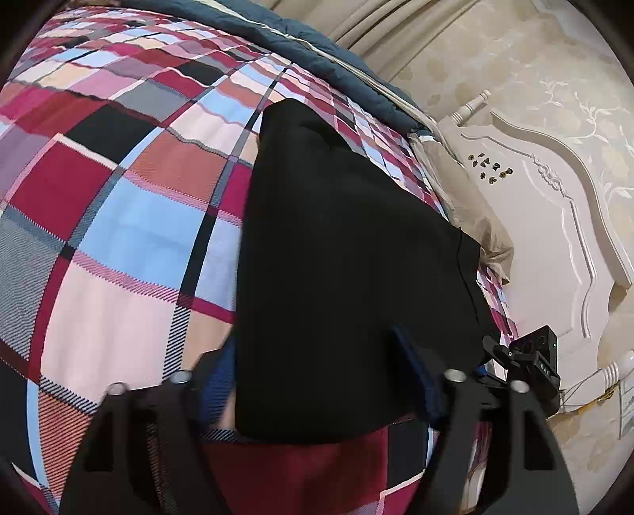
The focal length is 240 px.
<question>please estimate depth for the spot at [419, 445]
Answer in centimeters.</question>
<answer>14.7 centimeters</answer>
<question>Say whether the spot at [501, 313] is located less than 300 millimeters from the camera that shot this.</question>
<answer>Nope</answer>
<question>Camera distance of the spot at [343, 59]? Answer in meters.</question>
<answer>0.593 meters</answer>
